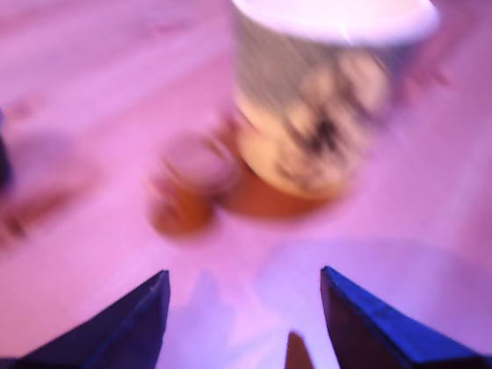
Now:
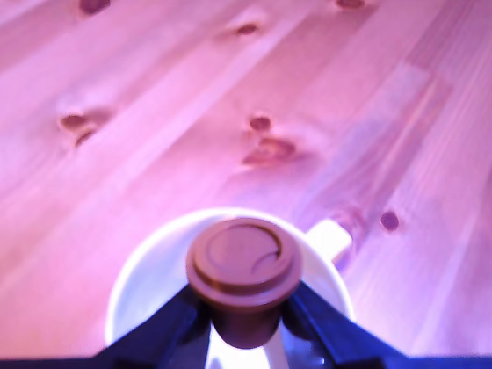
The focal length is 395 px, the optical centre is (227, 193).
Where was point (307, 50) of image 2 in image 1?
hidden
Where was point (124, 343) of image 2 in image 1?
on the gripper
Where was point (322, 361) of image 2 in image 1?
on the gripper
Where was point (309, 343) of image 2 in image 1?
on the gripper
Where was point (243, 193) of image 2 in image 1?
hidden
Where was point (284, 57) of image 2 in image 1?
hidden
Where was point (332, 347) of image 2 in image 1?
on the gripper
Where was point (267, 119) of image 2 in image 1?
hidden
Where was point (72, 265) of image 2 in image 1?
[177, 113]
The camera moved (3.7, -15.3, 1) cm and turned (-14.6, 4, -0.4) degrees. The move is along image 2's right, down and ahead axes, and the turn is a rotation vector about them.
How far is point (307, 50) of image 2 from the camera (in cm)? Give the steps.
Match in image 1: hidden, so can't triangulate
Depth: about 32.8 cm
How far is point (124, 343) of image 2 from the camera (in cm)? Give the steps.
Match in image 1: it moves with the camera, so can't triangulate
Depth: about 8.3 cm
